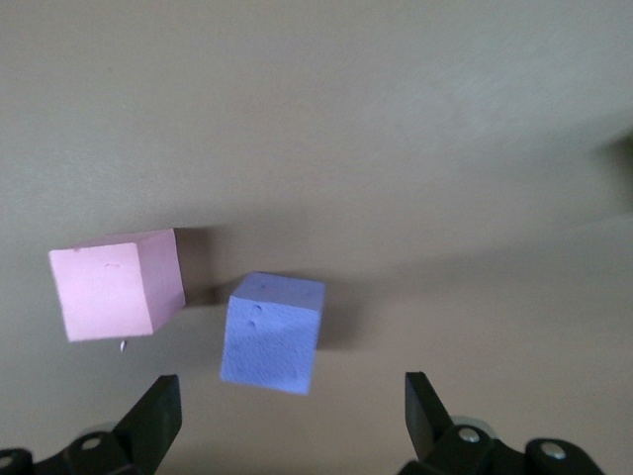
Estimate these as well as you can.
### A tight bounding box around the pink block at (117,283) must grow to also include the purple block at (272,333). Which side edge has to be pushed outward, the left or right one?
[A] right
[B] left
A

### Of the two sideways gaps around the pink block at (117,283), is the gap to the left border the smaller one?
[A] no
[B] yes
B

